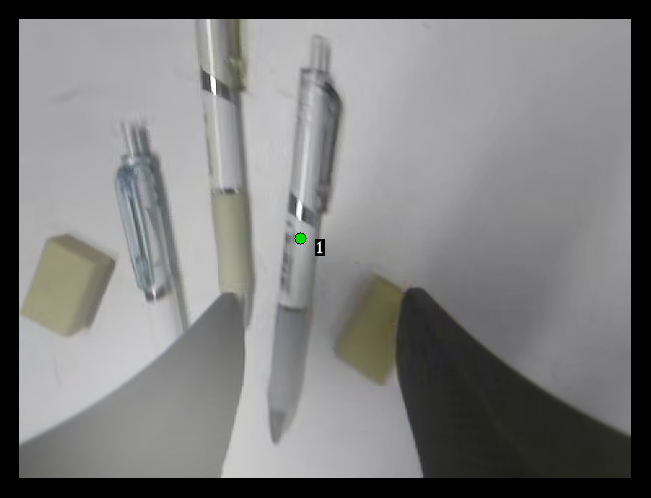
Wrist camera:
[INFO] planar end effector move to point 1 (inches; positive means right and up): -0.3, 0.1
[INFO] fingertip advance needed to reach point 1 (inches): 2.0
